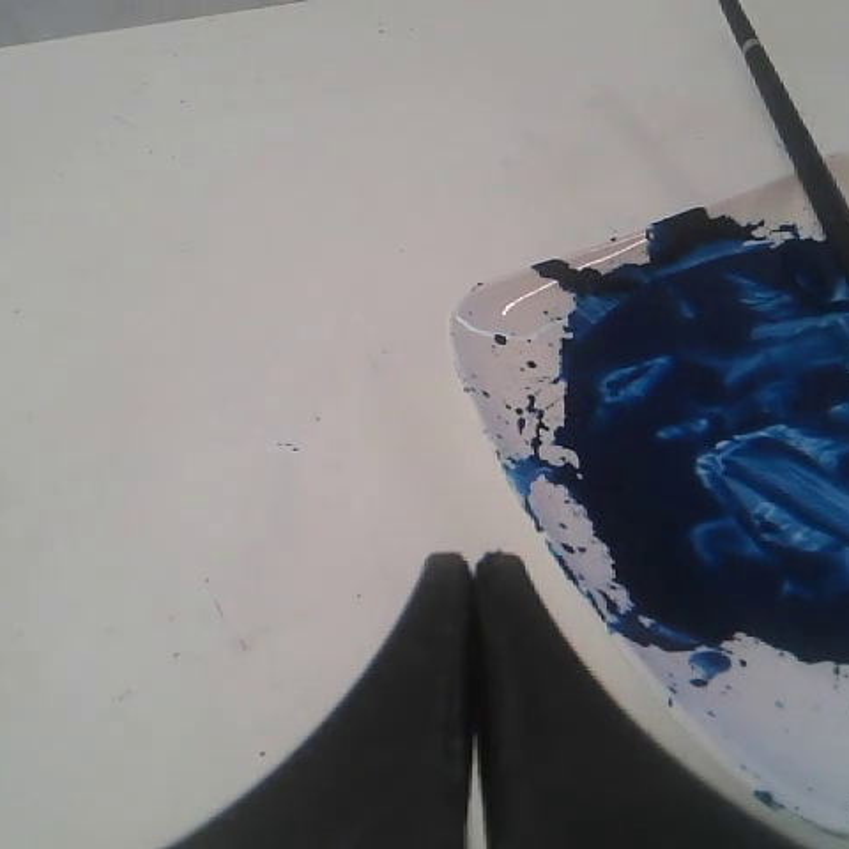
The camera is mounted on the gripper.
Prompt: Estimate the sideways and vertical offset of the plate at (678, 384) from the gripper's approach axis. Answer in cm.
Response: 7.1 cm right and 3.0 cm down

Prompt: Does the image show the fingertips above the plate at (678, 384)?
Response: No

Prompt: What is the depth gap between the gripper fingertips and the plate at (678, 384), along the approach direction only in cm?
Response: About 17.1 cm

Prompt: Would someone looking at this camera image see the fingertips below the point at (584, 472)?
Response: Yes

